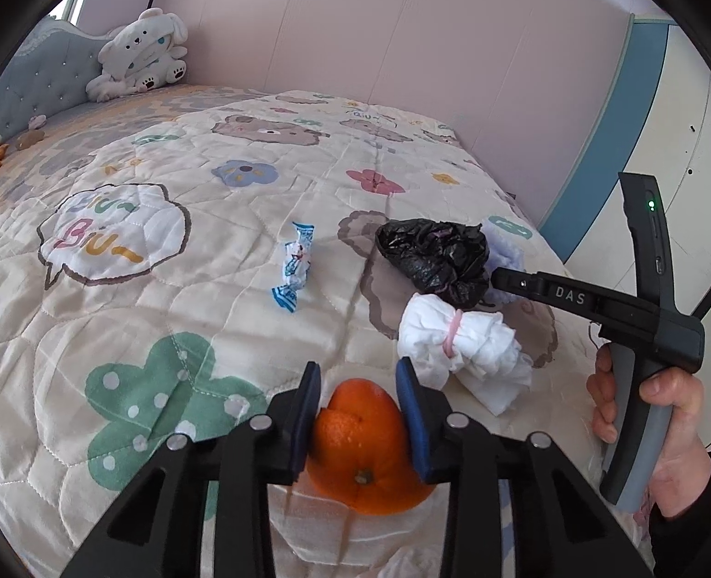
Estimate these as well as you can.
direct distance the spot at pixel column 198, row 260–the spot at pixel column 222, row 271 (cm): 2
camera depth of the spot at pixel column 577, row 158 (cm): 113
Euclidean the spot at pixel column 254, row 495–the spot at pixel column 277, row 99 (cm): 122
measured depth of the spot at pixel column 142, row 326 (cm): 13
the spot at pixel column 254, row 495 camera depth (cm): 5
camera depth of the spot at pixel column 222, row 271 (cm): 17
